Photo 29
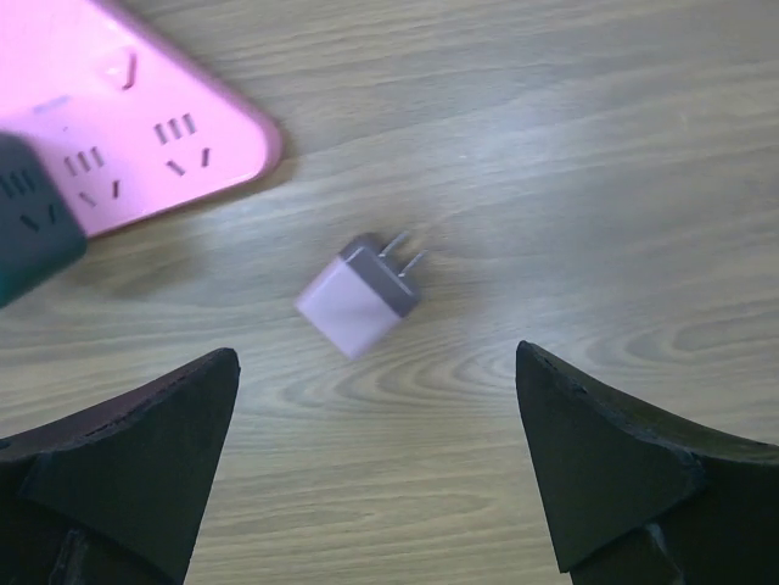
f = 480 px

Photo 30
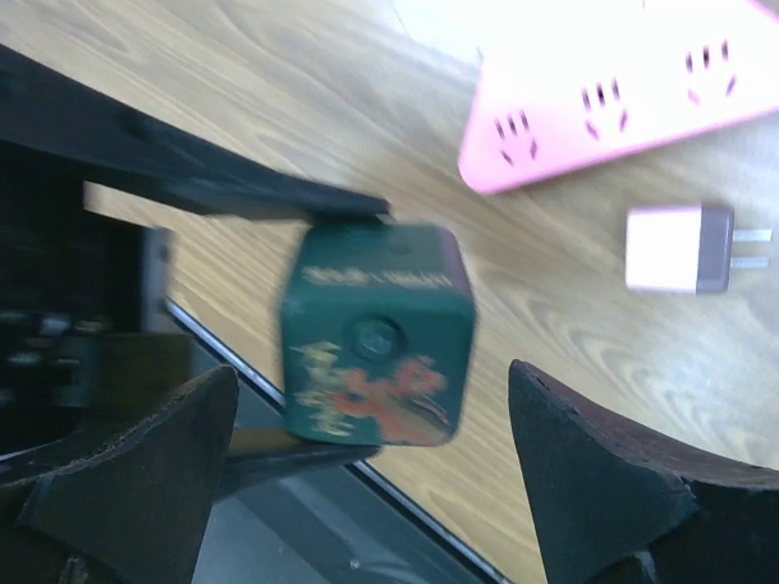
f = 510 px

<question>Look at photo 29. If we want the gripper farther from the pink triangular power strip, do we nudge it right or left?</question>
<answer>right</answer>
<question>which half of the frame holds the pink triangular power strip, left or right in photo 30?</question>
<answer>right</answer>
